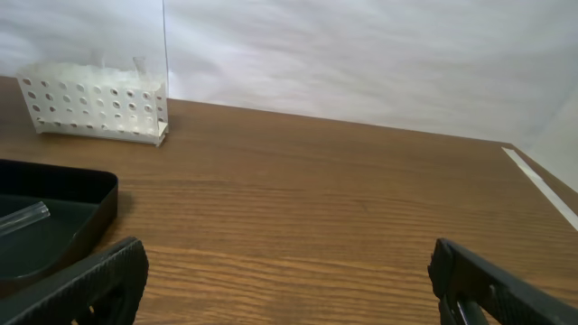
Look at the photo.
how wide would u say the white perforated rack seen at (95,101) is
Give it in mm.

100 millimeters

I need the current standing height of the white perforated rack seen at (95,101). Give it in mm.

91 millimeters

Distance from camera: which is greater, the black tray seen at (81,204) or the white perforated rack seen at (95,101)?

the white perforated rack

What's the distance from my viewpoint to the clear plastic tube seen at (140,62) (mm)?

560 millimeters

